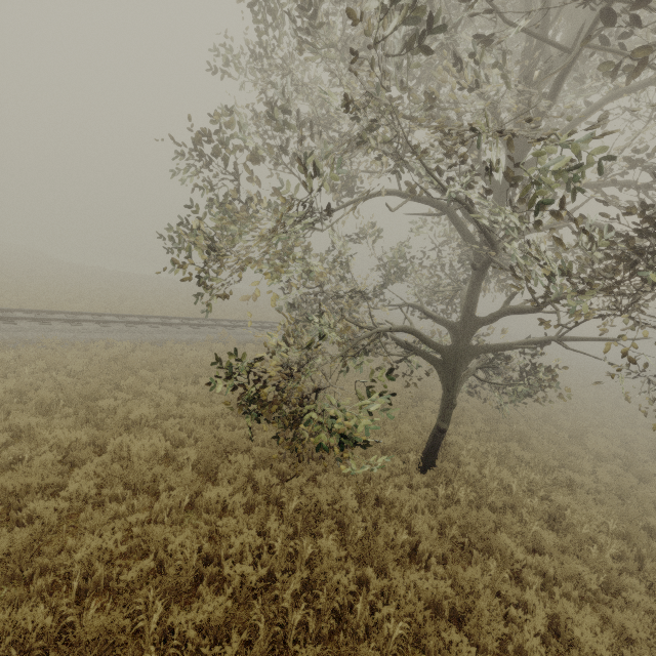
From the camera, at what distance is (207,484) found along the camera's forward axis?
7125 mm

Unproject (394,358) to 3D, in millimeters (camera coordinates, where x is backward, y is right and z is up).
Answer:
(-22656, 4567, -2089)

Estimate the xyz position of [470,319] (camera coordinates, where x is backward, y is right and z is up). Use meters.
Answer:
(-9.02, 3.93, 0.24)

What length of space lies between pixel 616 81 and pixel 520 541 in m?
10.2

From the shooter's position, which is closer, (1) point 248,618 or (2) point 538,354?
(1) point 248,618

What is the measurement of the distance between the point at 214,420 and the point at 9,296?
1717 centimetres

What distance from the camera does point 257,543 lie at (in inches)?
221

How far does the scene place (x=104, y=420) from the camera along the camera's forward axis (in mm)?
8906

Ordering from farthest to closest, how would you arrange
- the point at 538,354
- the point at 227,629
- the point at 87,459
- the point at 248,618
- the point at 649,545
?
the point at 538,354
the point at 649,545
the point at 87,459
the point at 248,618
the point at 227,629

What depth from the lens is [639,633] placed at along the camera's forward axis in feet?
17.5

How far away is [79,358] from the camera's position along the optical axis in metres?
12.4

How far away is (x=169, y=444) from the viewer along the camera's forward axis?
800cm

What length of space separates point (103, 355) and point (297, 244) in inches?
418

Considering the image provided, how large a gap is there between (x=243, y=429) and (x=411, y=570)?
5440 millimetres

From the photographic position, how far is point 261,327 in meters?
22.1

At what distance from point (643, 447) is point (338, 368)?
45.2 ft

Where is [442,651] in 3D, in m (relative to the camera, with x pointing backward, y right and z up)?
(-4.72, 1.64, -4.65)

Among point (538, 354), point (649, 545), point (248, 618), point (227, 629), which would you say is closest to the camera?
point (227, 629)

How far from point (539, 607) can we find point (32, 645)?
720cm

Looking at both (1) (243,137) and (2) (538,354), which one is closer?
(1) (243,137)

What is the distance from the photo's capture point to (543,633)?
5324mm

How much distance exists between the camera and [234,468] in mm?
7750

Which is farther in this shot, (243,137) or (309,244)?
(309,244)
